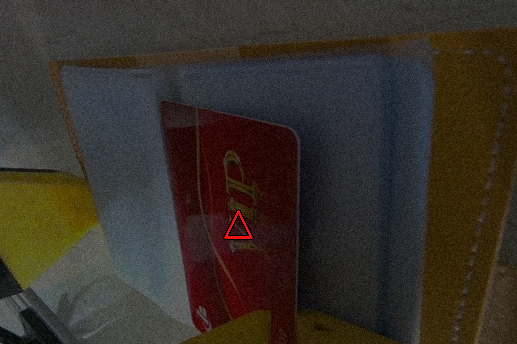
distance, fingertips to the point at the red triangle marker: 31 millimetres
